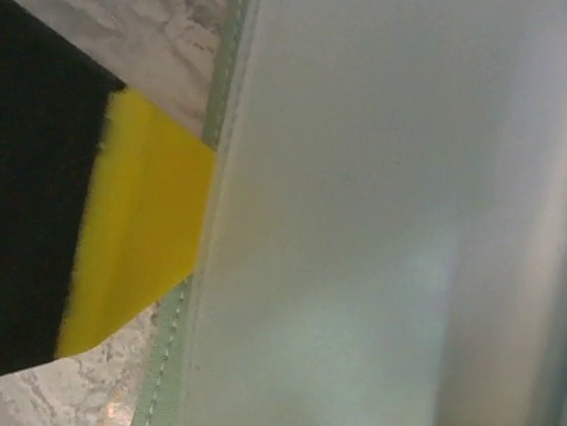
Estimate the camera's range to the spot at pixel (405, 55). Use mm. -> Roughly 92 mm from the viewpoint.
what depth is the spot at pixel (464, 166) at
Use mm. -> About 88 mm.
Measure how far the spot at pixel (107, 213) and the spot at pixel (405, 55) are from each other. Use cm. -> About 5.4 cm apart.
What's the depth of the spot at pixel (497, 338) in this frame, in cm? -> It's about 8.5 cm away.
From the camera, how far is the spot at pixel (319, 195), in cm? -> Estimated at 8.8 cm.
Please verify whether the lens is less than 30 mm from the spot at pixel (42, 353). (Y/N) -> N
